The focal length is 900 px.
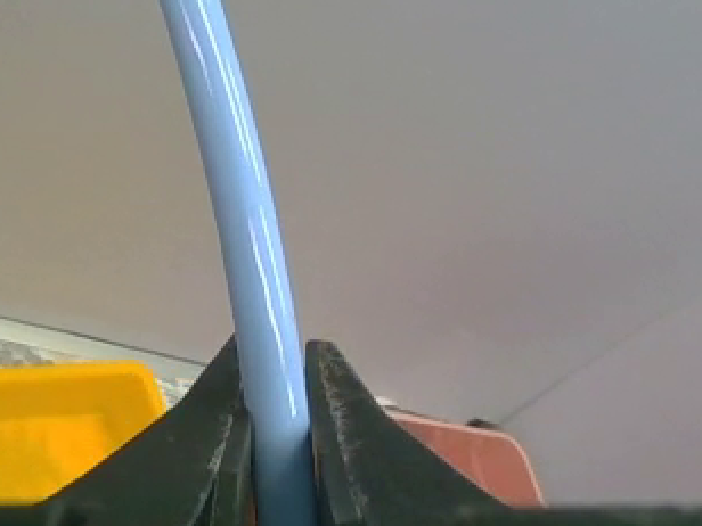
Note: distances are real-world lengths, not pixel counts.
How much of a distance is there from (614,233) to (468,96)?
0.825 feet

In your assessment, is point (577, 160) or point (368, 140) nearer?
point (368, 140)

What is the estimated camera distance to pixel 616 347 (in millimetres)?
1003

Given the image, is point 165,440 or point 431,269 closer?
point 165,440

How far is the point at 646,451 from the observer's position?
943 mm

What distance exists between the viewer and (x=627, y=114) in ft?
2.325

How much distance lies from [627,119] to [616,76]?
0.172 feet

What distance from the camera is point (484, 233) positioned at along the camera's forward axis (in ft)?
2.602

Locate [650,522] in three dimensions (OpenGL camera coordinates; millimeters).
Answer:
(11, -10, -34)

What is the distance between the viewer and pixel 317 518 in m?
0.099

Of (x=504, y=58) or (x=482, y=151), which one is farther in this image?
(x=482, y=151)

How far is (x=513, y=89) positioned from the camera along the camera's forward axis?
2.169ft

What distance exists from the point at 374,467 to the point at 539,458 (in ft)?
3.255

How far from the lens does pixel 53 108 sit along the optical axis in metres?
0.579

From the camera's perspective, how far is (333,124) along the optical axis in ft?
2.128

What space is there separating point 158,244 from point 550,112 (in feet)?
1.057

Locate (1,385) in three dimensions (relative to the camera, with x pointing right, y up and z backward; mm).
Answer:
(-245, -86, -613)

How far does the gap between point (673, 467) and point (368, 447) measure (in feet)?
2.951

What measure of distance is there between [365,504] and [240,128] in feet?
0.153

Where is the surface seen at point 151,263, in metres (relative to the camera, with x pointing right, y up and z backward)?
(-0.163, 0.000, -0.722)

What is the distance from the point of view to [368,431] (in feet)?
0.329

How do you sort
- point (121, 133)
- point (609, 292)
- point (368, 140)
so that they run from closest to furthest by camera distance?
point (121, 133) → point (368, 140) → point (609, 292)

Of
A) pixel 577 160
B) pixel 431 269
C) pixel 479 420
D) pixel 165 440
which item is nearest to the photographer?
pixel 165 440
